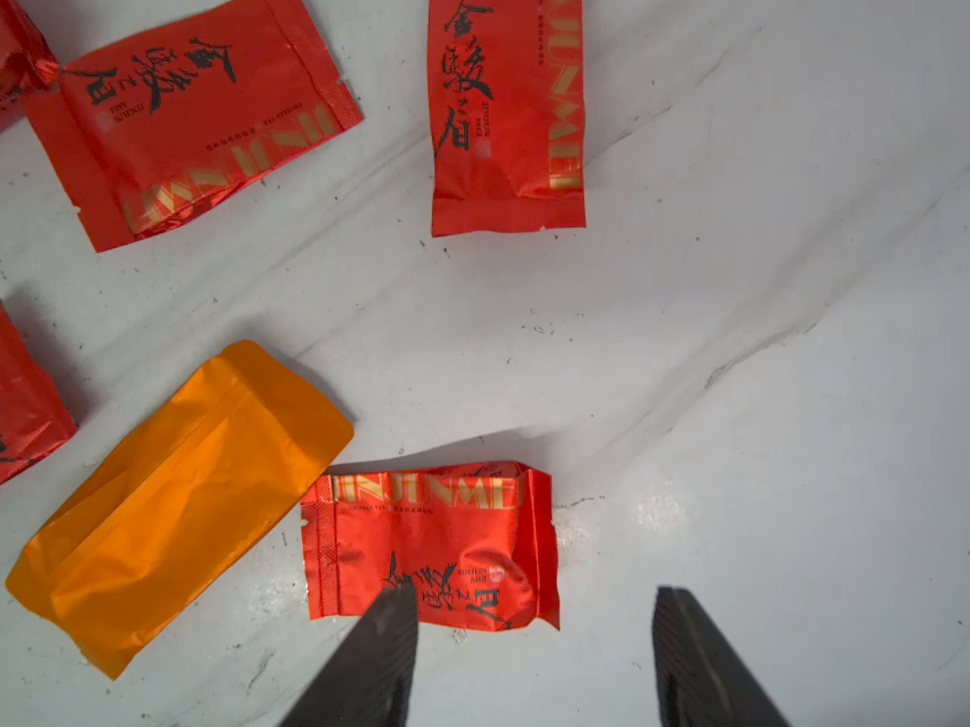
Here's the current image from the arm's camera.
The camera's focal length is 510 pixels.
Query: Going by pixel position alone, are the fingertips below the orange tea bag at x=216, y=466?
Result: yep
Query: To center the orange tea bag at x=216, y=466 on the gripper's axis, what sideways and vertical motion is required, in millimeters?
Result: 116 mm to the left, 32 mm down
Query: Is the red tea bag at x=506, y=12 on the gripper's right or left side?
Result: left
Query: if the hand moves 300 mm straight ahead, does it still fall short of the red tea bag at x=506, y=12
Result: nope
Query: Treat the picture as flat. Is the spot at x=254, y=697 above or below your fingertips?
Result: below
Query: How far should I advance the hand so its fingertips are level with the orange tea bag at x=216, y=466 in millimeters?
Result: 77 mm
